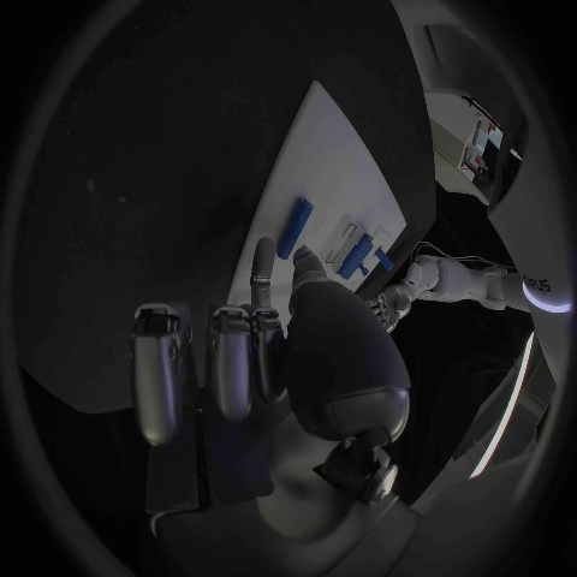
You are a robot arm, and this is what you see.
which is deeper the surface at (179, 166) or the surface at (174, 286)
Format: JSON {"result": "surface at (174, 286)"}
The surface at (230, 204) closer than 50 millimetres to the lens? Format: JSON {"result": false}
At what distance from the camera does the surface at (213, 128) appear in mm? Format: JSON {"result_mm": 73}
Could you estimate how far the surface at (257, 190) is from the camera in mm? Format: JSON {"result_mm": 118}
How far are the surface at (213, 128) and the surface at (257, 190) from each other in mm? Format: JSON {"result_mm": 52}
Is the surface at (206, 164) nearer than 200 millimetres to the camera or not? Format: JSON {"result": true}
